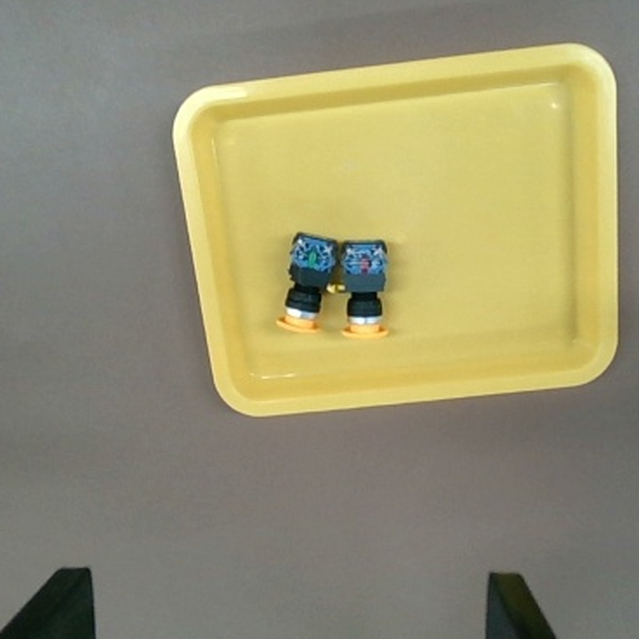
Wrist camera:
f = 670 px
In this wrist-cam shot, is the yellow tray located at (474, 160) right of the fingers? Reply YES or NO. YES.
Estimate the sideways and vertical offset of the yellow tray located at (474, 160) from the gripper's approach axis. Right 12.0 centimetres and up 16.3 centimetres.
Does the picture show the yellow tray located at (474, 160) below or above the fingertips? Above.
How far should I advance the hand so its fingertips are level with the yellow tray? 39.4 centimetres.
